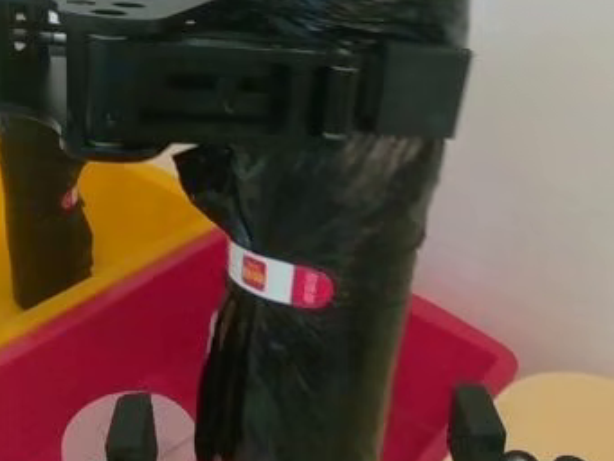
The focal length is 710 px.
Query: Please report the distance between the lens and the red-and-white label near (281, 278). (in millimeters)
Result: 168 mm
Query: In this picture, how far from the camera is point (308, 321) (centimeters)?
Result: 17.0 cm
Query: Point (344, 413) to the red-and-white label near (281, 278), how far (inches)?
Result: 1.7 in
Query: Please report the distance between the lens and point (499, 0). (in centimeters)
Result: 35.3 cm
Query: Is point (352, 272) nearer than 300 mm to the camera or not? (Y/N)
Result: Y
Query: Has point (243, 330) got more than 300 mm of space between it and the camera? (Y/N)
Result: N
